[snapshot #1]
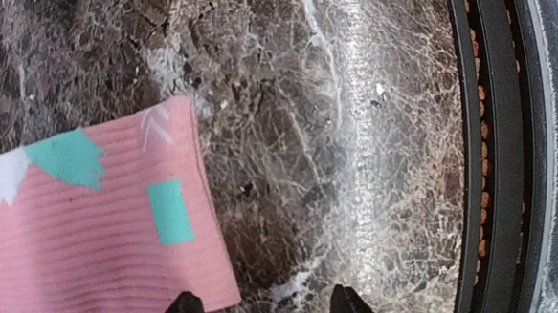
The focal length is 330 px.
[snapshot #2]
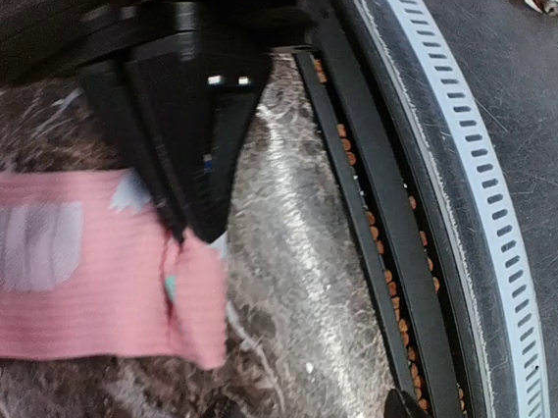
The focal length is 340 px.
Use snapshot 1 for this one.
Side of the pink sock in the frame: left.
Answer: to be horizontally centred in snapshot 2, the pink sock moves right.
